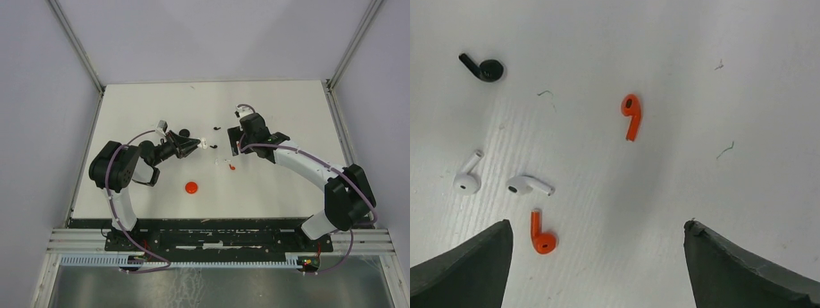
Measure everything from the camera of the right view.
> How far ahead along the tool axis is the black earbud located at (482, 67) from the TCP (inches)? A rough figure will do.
5 inches
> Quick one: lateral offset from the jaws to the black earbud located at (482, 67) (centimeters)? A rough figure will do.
8 centimeters to the left
